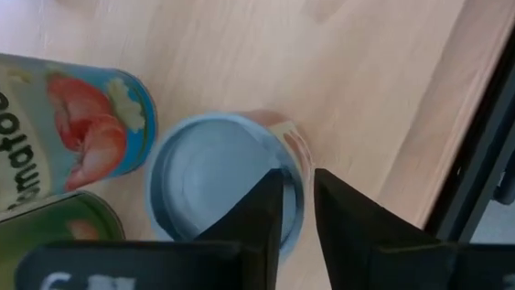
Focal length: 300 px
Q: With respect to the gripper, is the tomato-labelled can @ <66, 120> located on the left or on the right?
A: left
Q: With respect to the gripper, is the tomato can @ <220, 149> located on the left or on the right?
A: left
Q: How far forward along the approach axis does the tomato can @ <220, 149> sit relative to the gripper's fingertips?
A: approx. 1.8 cm
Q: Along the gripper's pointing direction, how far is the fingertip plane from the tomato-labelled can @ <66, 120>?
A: approx. 1.4 cm
